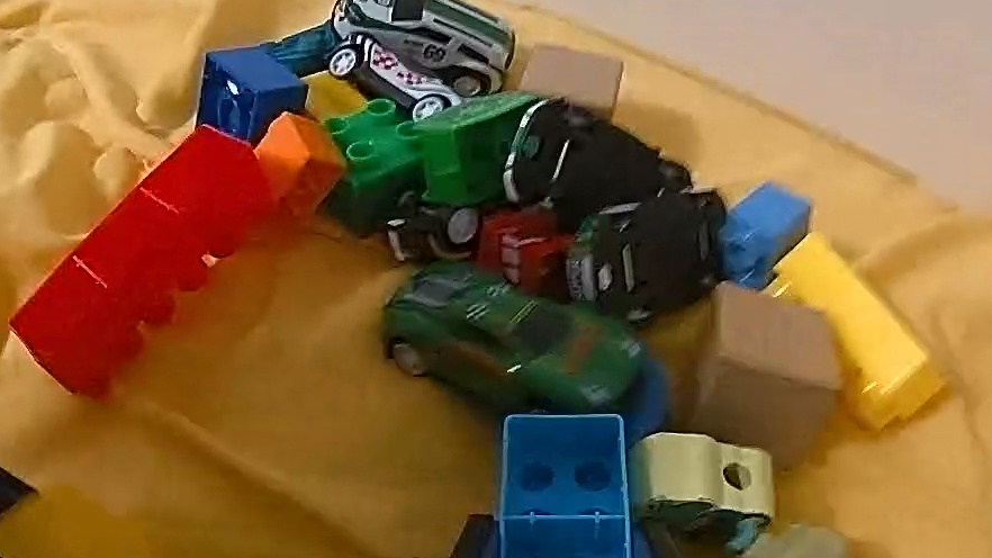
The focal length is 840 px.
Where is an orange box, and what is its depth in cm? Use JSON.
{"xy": [296, 151], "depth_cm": 20.5}
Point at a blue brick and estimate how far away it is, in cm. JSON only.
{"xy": [772, 216], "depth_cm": 21.4}
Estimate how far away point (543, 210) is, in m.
0.21
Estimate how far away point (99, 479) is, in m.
0.17
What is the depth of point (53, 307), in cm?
17.4
